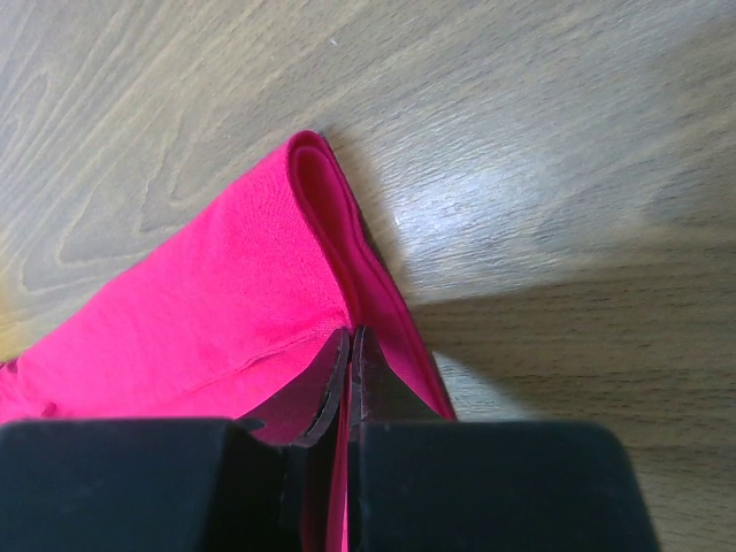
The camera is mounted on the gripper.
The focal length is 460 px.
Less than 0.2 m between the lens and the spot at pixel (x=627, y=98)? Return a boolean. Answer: True
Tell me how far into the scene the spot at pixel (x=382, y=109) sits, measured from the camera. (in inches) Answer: Approximately 5.3 in
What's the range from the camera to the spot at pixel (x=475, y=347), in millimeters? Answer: Approximately 137 mm
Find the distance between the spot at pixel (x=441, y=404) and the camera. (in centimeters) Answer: Approximately 14.8 cm
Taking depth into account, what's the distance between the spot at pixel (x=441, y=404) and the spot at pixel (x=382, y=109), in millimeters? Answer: Approximately 94 mm
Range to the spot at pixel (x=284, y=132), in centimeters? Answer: Approximately 16.2 cm
